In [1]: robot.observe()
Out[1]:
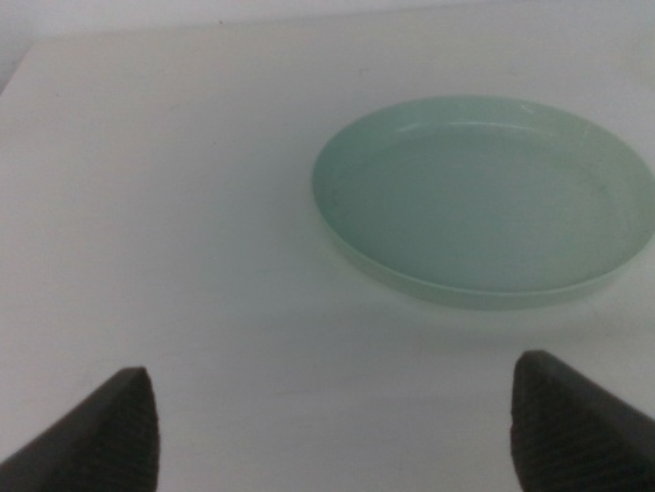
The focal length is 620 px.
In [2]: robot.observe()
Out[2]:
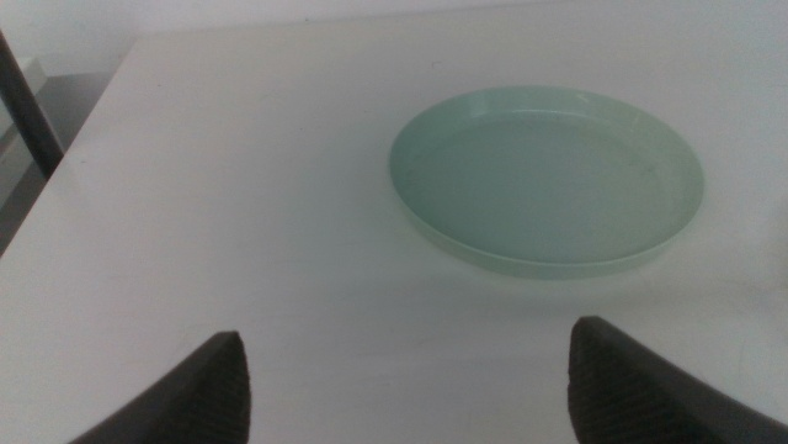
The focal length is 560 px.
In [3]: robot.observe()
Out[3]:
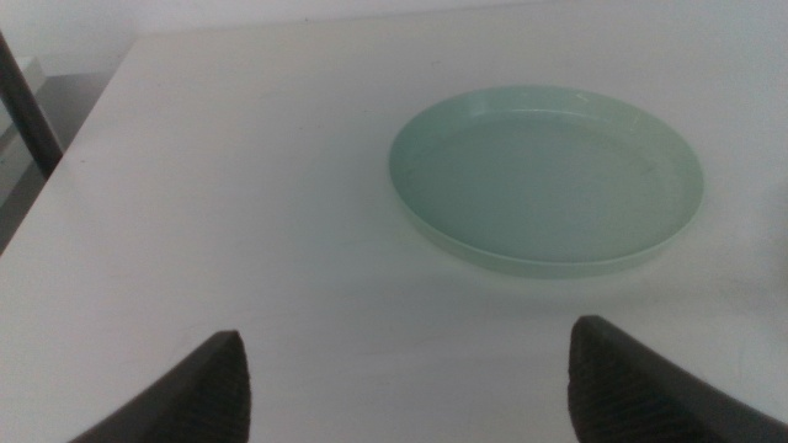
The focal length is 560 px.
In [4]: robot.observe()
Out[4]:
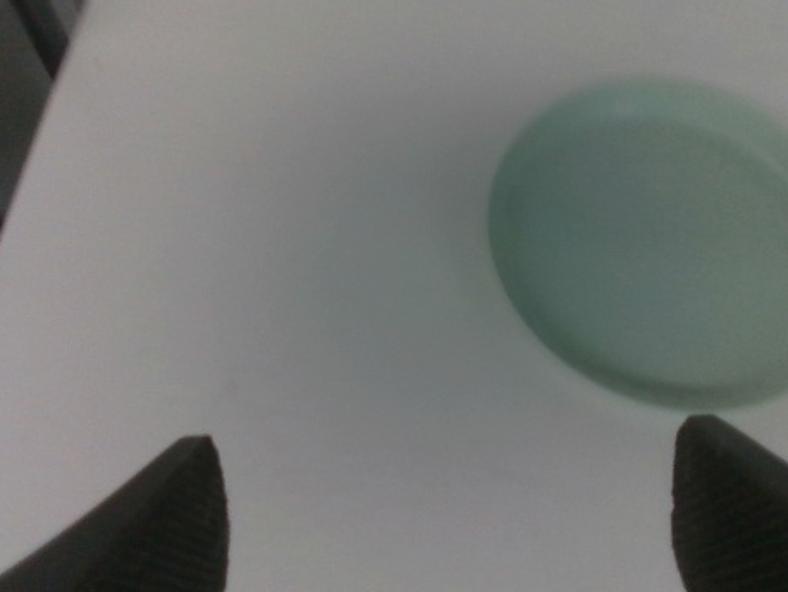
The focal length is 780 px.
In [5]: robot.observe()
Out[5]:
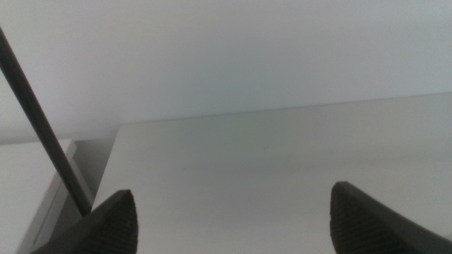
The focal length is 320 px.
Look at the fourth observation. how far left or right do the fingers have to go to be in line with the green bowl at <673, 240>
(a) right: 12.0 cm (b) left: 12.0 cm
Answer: a
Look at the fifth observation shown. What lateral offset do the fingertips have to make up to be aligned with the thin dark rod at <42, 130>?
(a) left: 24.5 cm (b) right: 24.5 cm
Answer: a
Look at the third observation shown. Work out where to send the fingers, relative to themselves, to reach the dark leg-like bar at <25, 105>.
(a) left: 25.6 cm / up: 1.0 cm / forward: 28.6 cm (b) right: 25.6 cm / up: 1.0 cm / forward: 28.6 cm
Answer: a
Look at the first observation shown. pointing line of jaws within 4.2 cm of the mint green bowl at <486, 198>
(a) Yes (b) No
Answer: b
